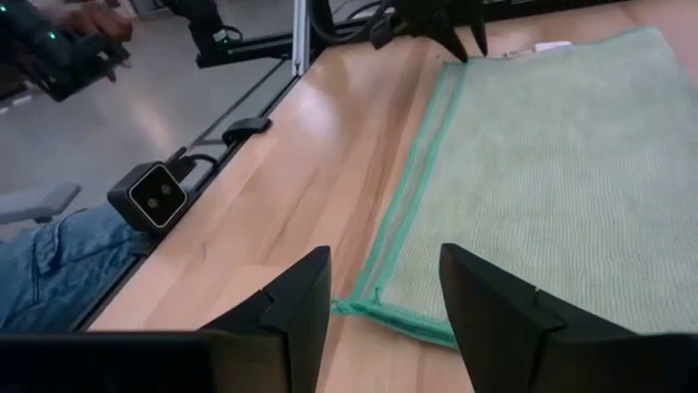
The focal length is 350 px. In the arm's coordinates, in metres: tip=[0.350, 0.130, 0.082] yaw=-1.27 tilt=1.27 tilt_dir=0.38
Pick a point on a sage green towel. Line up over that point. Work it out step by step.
Sage green towel: at (549, 181)
Going straight down, the gripper lands at: (423, 390)
Gap right in the picture ≈ 0.109 m
Gap up in the picture ≈ 0.128 m
Picture right, in the arm's axes = (cos(yaw), sin(yaw)) = (cos(-1.27), sin(-1.27)) = (0.296, -0.955)
Picture up, in the arm's axes = (-sin(yaw), cos(yaw)) = (0.955, 0.296)
Move = gap right × picture right + gap up × picture up = 0.109 × (0.296, -0.955) + 0.128 × (0.955, 0.296) = (0.155, -0.066) m
Target = tip + move = (0.350, 0.130) + (0.155, -0.066) = (0.505, 0.064) m
Length of the move = √(0.155² + (-0.066)²) = 0.168 m
Lined up before moving (within 0.02 m)? 0.168 ≥ 0.02, so no
